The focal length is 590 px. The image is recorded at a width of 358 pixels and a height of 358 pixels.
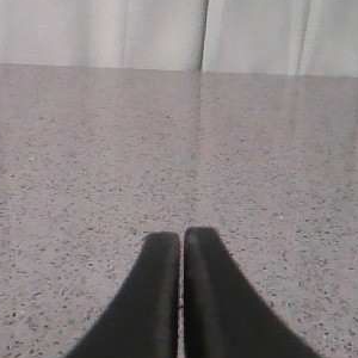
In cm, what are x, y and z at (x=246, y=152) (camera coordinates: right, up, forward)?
(6.0, 2.4, 53.3)

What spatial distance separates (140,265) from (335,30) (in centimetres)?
74.0

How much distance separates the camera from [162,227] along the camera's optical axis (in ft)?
1.320

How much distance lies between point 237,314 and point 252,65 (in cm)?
73.3

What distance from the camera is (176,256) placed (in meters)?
0.105

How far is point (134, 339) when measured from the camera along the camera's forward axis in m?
0.081

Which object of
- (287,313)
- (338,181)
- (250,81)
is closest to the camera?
(287,313)

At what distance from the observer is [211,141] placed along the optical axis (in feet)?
1.821

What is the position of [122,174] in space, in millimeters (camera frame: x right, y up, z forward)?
(-45, 3, 475)

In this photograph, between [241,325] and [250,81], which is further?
[250,81]

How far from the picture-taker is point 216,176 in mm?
482

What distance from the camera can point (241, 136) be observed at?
0.570 m

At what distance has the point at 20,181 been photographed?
1.485 feet

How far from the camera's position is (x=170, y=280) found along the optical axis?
9.7 cm

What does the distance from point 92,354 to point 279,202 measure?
37.9 centimetres

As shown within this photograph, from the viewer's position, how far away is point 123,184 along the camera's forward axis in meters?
0.458

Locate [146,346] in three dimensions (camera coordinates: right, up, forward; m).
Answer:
(-0.004, -0.021, 0.079)

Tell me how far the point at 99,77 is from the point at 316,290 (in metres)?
0.462

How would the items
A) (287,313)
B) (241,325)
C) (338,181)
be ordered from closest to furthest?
(241,325) < (287,313) < (338,181)

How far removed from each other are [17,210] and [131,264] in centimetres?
10.2

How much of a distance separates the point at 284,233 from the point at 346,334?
0.101m

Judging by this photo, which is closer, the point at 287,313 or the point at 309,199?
the point at 287,313

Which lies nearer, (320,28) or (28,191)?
(28,191)
